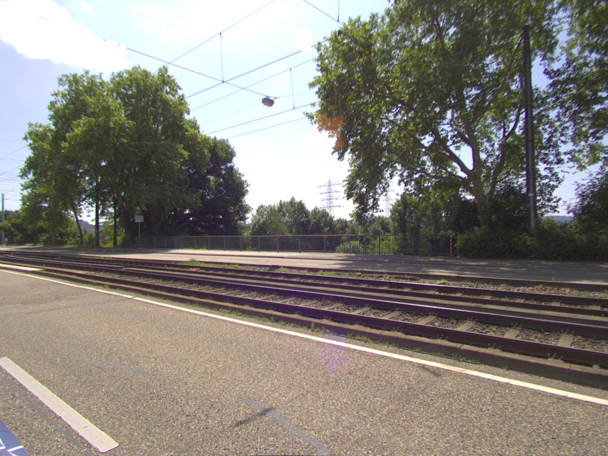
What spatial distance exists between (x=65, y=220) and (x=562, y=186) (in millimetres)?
62545

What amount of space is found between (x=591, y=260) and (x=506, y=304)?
38.0 ft

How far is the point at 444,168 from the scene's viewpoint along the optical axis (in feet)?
81.1

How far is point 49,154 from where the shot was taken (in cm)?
4079

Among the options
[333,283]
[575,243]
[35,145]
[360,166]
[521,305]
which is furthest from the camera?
[35,145]

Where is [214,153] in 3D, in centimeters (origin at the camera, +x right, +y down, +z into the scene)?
(-1190, -960, 4988)

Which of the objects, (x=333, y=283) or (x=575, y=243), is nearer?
(x=333, y=283)

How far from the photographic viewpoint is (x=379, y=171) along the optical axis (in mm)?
25021

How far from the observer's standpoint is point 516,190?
20.7 metres

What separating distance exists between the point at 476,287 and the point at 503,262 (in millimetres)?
9574

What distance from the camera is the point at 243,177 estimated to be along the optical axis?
54575 millimetres

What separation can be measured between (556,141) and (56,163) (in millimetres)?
50165

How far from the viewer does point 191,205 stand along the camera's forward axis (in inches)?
1604

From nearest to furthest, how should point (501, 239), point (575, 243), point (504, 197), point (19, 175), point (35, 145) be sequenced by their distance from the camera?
1. point (575, 243)
2. point (501, 239)
3. point (504, 197)
4. point (35, 145)
5. point (19, 175)

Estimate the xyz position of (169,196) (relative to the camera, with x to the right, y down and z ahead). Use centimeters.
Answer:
(-1383, -315, 3824)

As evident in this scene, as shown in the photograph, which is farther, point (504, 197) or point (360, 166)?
point (360, 166)

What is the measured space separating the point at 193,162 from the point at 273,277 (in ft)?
121

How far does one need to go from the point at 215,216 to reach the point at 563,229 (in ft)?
130

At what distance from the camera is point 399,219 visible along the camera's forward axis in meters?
74.9

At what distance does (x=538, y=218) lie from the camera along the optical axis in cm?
1911

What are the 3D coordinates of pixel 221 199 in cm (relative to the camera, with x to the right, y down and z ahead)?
(-1097, -367, 4995)

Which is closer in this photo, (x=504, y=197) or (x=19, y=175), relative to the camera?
(x=504, y=197)

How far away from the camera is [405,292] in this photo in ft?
34.8
